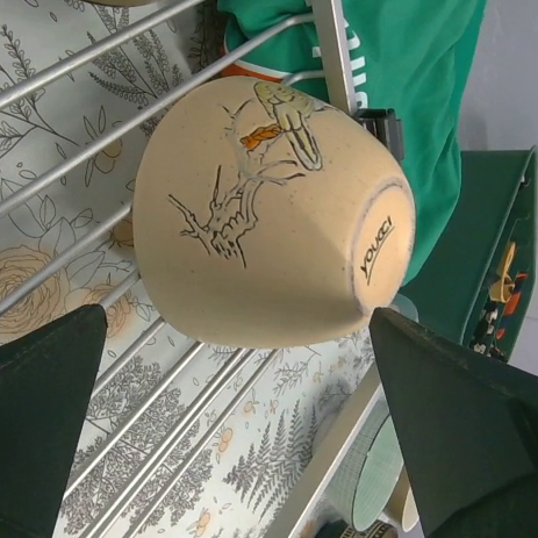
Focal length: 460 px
In the image, going from the rack near <328, 20> to the beige bowl near <274, 212>, is the direction up or down? down
Which sideways direction should the gripper take to line up with the beige bowl near <274, 212>? right
which way to slide the rack near <328, 20> so it lines up with the gripper, left or right in the photo? left
Is it true that advancing the gripper 0.027 m would make its fingertips undershoot the beige bowl near <274, 212>? (Y/N) N
